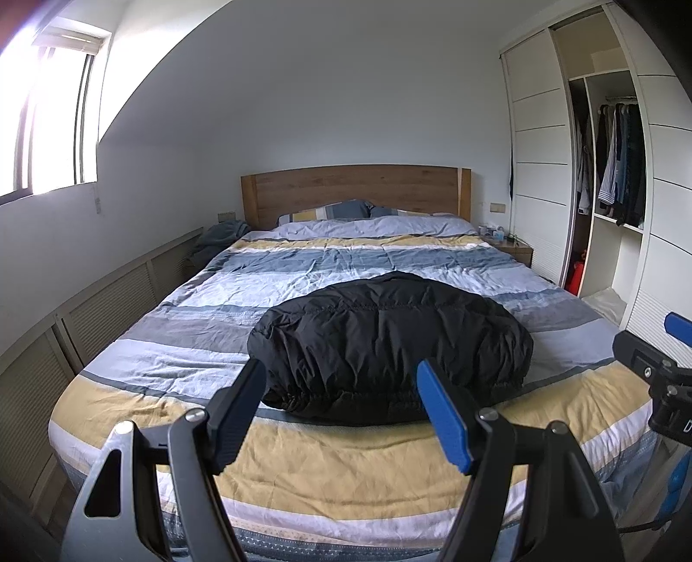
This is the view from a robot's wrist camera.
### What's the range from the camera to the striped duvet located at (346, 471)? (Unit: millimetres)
327 mm

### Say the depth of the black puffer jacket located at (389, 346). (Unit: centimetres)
41.1 cm

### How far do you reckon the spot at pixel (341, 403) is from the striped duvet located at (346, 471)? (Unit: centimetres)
11.1 cm

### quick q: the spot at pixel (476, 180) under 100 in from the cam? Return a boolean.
true

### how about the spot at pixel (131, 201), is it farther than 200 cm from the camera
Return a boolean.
false

